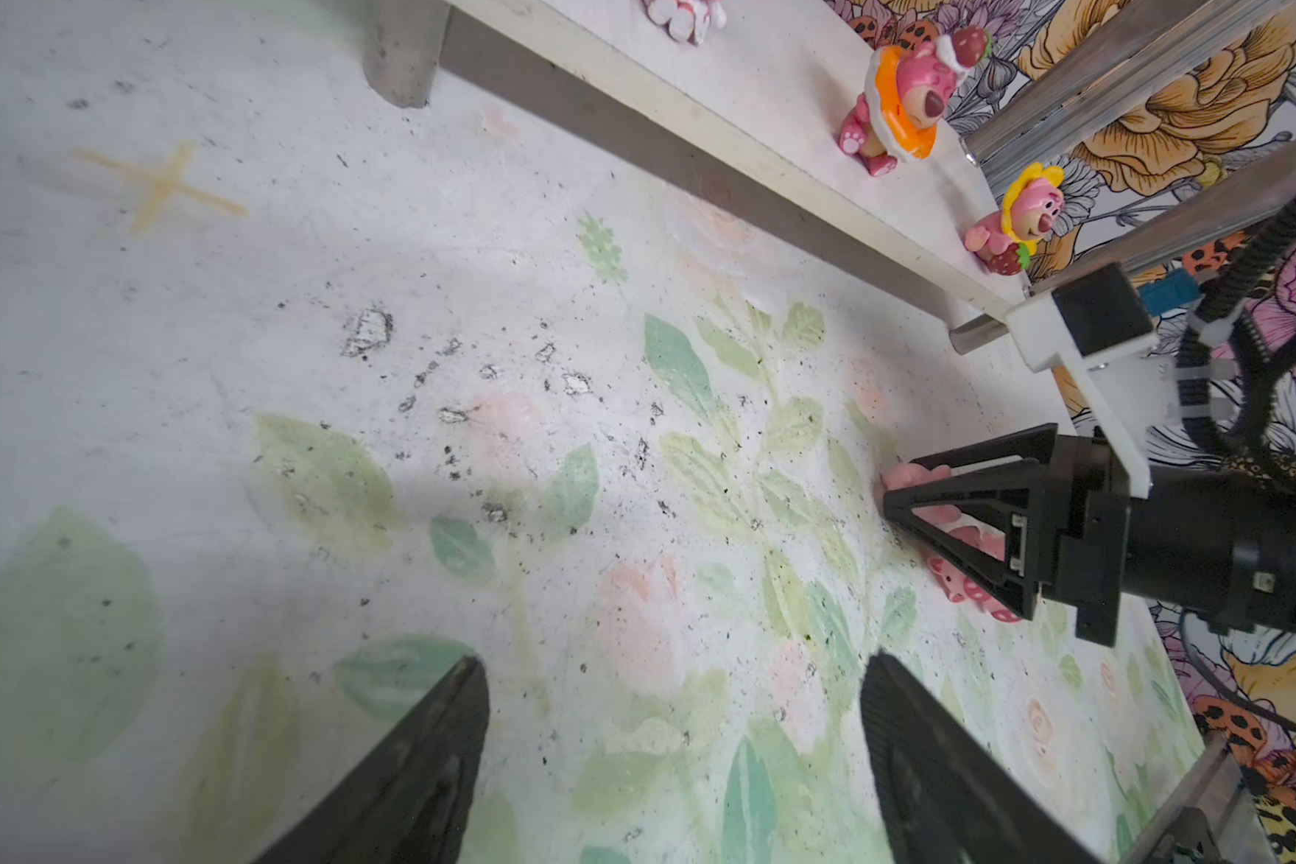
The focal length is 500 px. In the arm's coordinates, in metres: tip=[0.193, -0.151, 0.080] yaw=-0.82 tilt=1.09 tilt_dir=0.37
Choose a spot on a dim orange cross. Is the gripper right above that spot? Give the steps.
Dim orange cross: at (164, 184)
Spot straight below the gripper: (528, 694)
Error right in the image ≈ -0.121 m
Error up in the image ≈ 0.115 m
Image right, in the arm's axes = (cos(yaw), sin(yaw)) = (cos(-0.82), sin(-0.82)) = (0.682, -0.731)
Image up, in the arm's axes = (-sin(yaw), cos(yaw)) = (0.731, 0.682)
Move = error right * image right + error up * image up = -0.121 * (0.682, -0.731) + 0.115 * (0.731, 0.682) = (0.002, 0.167) m
Target = tip + move = (0.193, -0.151) + (0.002, 0.167) = (0.195, 0.016) m
Distance to move = sqrt(0.002^2 + 0.167^2) = 0.167 m
Lined up (within 0.02 m)? 0.167 >= 0.02, so no
